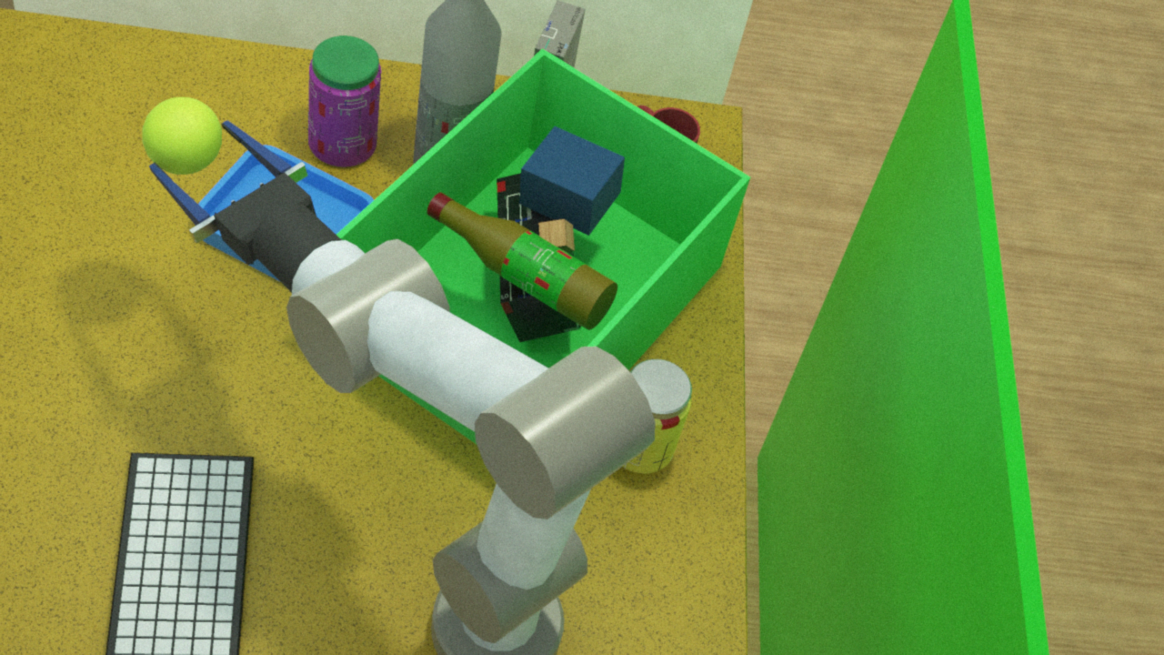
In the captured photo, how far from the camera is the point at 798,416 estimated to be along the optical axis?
270.7cm

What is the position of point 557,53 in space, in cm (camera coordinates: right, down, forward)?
(-2.9, -32.9, 205.0)

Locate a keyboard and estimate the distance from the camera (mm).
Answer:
(182, 556), 1768 mm

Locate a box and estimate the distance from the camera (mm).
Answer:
(571, 180), 1937 mm

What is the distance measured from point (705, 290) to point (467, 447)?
374mm

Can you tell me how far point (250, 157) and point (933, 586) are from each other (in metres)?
0.952

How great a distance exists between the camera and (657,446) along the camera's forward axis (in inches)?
73.54

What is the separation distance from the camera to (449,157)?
6.473ft

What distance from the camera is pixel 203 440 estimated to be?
1.866m

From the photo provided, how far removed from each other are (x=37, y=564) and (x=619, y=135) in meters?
0.824

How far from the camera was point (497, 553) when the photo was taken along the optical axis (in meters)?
1.571

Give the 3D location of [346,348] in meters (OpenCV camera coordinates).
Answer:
(-0.210, 0.019, 1.520)

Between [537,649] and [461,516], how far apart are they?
0.622 feet

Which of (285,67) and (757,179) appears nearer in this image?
(285,67)

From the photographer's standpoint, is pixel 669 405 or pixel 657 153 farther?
pixel 657 153

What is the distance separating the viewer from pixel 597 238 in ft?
6.906

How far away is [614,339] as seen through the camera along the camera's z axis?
1855mm

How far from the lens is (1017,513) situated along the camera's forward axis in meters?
1.686

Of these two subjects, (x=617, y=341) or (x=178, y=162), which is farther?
(x=617, y=341)
